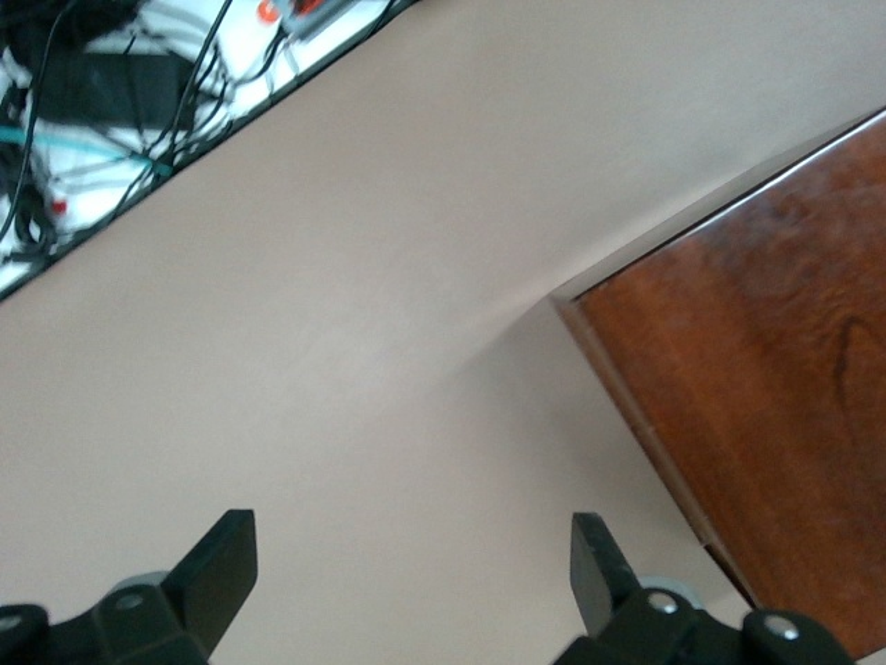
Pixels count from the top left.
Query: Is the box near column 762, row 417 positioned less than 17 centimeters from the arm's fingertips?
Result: nope
